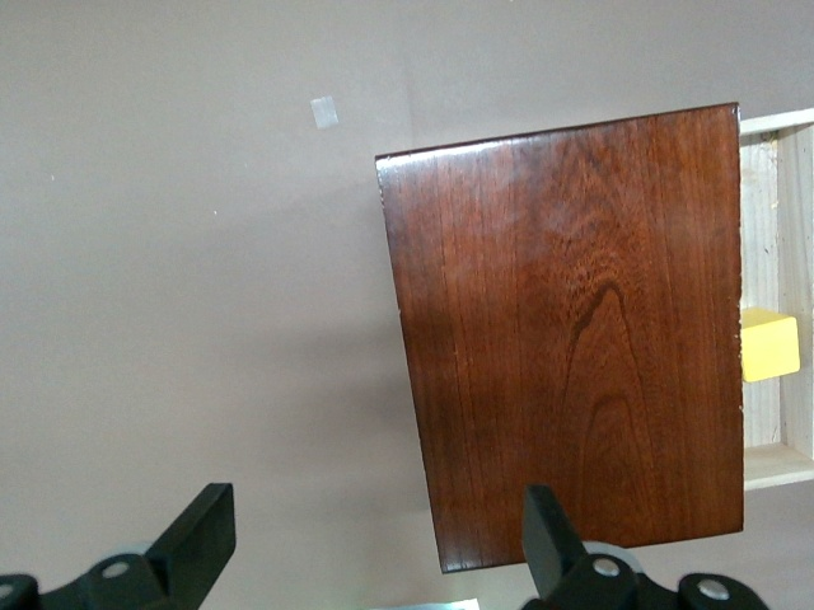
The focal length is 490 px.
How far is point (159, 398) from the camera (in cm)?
60.1
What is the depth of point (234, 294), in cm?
57.6
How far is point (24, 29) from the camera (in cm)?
51.7
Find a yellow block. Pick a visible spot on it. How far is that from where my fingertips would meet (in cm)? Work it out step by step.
Where the fingertips would meet: at (380, 496), depth ~ 16.4 cm
Yellow block: at (770, 346), depth ~ 42.7 cm
Ahead = object depth - fingertip depth = 42.7 - 16.4 = 26.3 cm
Right of the fingertips ~ 32.4 cm
Down from the fingertips ~ -3.1 cm
Total distance = sqrt(ahead**2 + right**2 + down**2) = sqrt(26.3**2 + 32.4**2 + (-3.1)**2) = 41.8 cm
